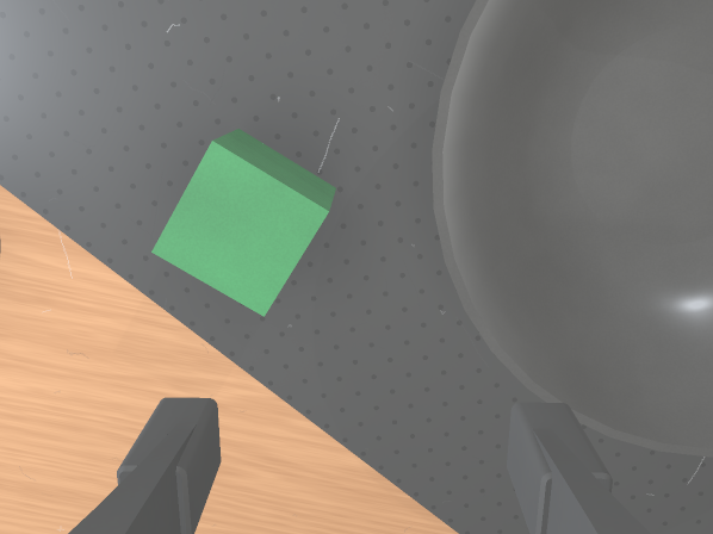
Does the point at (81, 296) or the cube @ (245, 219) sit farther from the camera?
point at (81, 296)
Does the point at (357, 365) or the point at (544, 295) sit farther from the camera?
point at (357, 365)
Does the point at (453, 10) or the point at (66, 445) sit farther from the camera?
point at (66, 445)
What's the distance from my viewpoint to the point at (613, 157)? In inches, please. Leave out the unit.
9.4
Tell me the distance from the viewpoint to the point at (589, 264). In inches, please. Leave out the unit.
9.7
